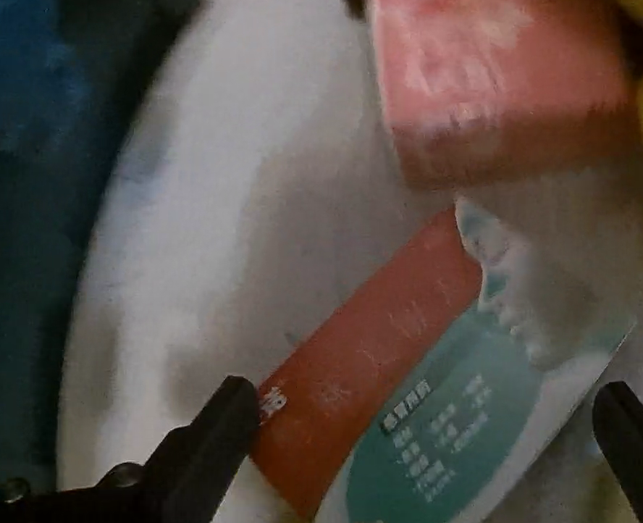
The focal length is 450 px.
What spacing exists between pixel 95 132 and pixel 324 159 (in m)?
0.125

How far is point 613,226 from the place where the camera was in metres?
0.125

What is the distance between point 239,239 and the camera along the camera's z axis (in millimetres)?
177

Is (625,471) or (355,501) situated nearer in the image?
(625,471)

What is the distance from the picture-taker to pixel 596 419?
9.1 centimetres

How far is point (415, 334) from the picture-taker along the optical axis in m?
0.106

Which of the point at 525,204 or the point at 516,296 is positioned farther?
the point at 525,204

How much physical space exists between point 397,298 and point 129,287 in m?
0.131

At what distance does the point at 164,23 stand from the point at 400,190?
20.9cm

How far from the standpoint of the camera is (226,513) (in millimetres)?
133

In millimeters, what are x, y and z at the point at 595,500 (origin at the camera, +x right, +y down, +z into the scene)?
(74, 70, 96)

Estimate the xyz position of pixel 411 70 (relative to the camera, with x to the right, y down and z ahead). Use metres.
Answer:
(0.024, -0.056, 0.120)

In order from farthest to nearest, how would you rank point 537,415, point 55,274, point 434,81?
point 55,274 → point 434,81 → point 537,415

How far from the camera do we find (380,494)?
3.74 inches

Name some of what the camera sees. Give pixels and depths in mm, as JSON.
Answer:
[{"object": "glossy red-and-teal packet", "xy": [423, 406], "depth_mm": 99}, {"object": "soft pink pack", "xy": [494, 74], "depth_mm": 111}]

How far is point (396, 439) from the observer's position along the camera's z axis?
0.098 metres

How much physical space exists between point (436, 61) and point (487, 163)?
38mm

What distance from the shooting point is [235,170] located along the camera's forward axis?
0.194 meters
